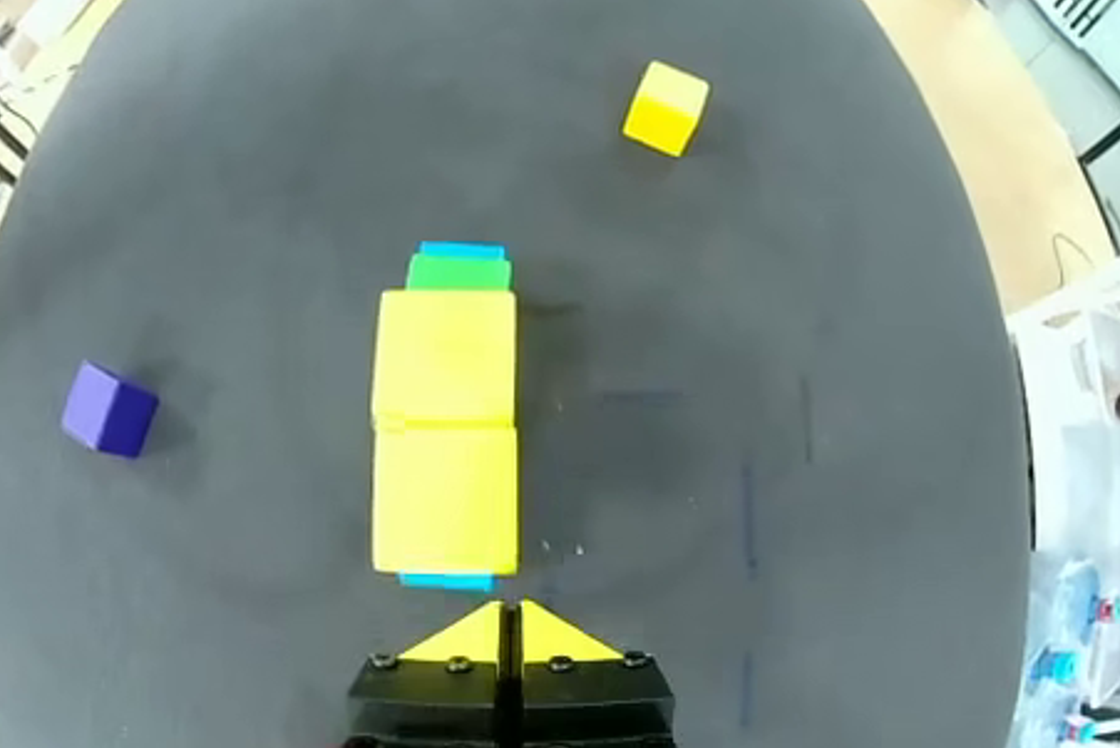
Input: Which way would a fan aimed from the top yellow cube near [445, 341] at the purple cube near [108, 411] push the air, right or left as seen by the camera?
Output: Left.
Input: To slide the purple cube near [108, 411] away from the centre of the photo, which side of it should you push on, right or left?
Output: Right.
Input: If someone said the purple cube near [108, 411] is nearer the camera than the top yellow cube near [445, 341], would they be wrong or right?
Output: Wrong.
